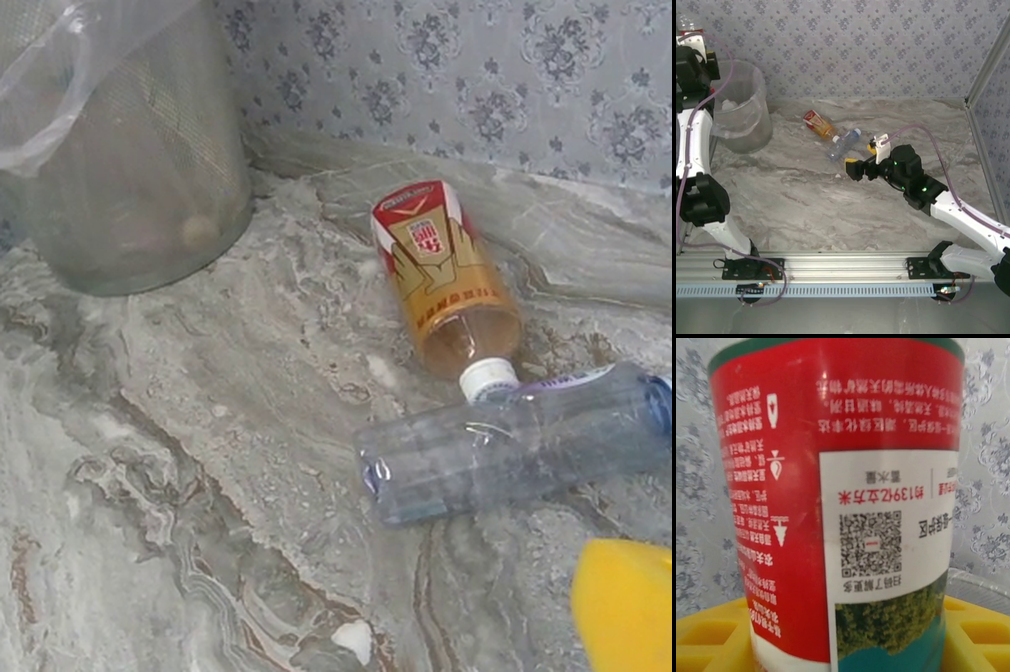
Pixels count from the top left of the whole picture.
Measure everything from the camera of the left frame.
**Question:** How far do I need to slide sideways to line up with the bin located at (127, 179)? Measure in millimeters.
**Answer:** Estimate: 89 millimeters left.

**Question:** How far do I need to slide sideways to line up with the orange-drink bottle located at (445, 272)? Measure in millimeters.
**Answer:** Estimate: 124 millimeters right.

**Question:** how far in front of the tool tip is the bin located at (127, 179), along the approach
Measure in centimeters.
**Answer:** Roughly 42.8 centimeters ahead of the tips.

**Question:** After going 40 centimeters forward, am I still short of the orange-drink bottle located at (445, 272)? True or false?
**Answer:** False.

